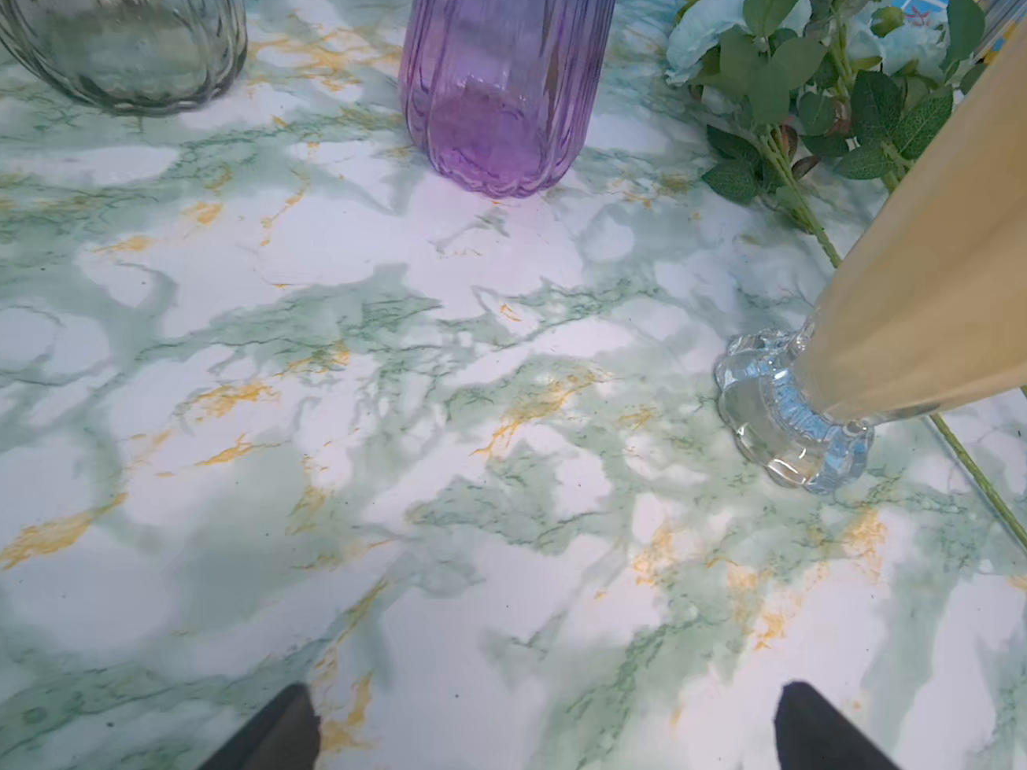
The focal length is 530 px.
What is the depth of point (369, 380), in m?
0.231
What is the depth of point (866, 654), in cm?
24.2
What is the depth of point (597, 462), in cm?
24.7
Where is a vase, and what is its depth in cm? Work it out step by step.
Pixel: (504, 49)
Edge pixels: (403, 52), (595, 91)
Span in pixels = sqrt((595 - 403)**2 + (91 - 52)**2) = 196 px
Physical span ~ 9.9 cm
Distance from the camera = focal length * physical span / span in pixels = 530 * 9.9 / 196 = 26.8 cm
